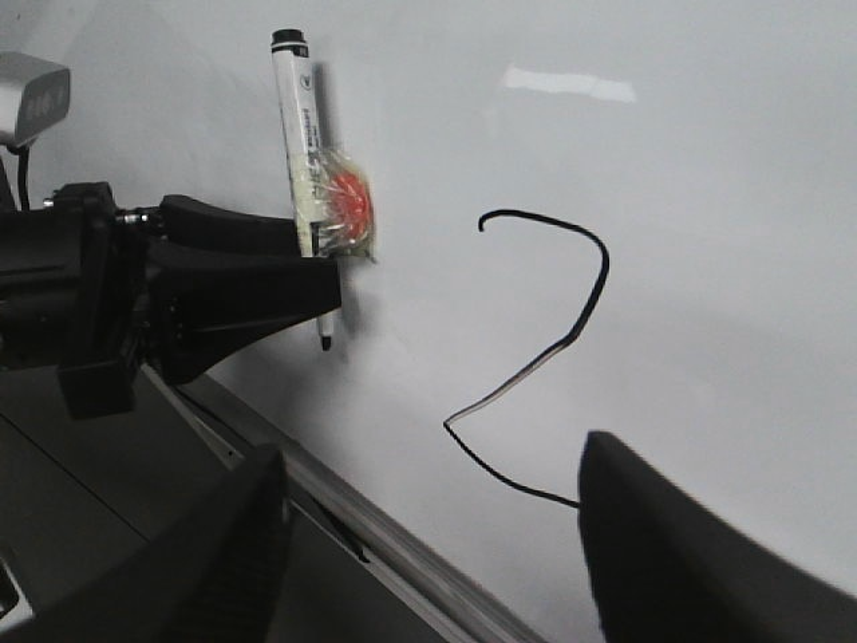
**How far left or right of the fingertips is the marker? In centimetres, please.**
5.7 to the left

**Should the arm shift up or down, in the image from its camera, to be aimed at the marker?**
up

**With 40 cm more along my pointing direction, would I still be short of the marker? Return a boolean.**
False

